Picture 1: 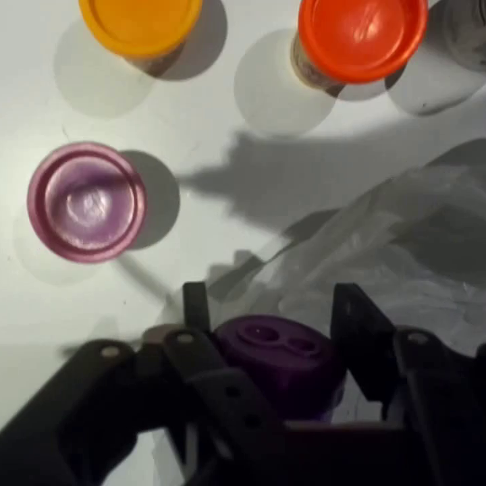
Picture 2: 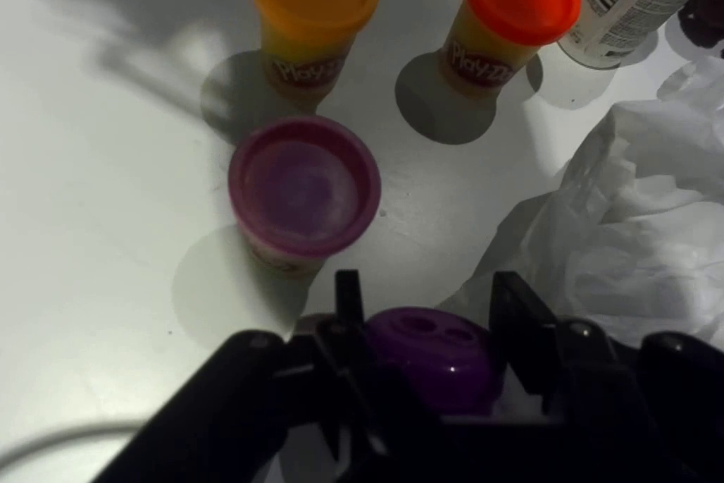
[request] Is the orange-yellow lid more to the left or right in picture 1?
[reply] left
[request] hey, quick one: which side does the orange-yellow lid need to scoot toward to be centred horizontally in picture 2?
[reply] left
